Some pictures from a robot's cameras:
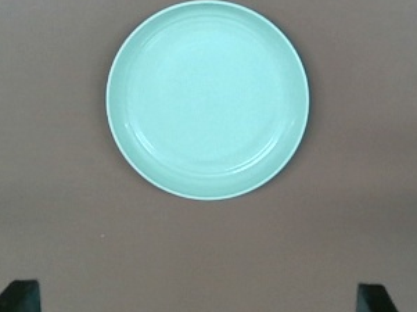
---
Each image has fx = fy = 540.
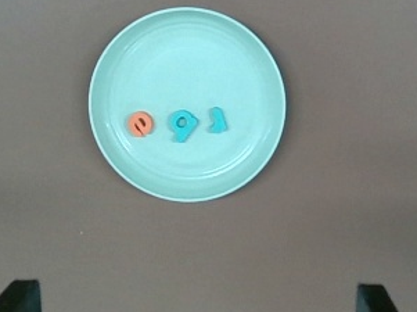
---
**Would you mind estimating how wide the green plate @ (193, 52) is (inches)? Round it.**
8 inches.

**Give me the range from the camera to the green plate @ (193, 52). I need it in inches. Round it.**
22 inches.

